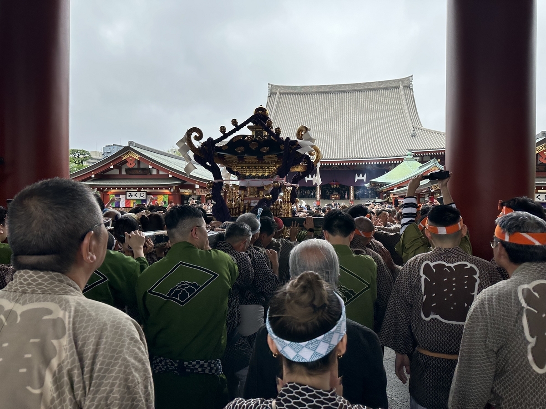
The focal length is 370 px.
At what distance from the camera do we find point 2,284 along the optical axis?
93.3 inches

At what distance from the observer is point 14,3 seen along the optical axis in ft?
15.3

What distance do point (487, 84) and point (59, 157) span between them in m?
5.27

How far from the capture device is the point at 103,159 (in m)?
17.1

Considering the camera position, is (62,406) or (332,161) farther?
(332,161)

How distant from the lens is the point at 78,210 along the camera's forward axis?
1.10 metres

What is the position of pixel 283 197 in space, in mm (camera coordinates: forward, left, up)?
(5445, -152, 98)

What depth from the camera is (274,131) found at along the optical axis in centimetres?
529

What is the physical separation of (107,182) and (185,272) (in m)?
16.8

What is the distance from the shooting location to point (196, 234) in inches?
87.0

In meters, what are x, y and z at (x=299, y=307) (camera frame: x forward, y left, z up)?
(0.97, -0.07, -0.27)

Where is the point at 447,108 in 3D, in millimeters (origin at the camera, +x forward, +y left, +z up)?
(3984, -1898, 1042)

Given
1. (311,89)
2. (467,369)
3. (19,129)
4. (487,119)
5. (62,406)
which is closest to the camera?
(62,406)

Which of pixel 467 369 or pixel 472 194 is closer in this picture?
pixel 467 369

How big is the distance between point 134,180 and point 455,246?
16856 mm

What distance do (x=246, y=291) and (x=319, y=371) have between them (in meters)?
1.79

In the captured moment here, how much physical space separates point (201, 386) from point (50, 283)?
4.53ft

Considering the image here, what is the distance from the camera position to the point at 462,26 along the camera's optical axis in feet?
12.1

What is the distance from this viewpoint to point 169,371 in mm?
2121

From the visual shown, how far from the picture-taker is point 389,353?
4023 mm

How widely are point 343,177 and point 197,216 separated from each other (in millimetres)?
21740

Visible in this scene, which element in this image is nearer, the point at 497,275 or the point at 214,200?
the point at 497,275

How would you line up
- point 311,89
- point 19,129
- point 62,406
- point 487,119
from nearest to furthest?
1. point 62,406
2. point 487,119
3. point 19,129
4. point 311,89
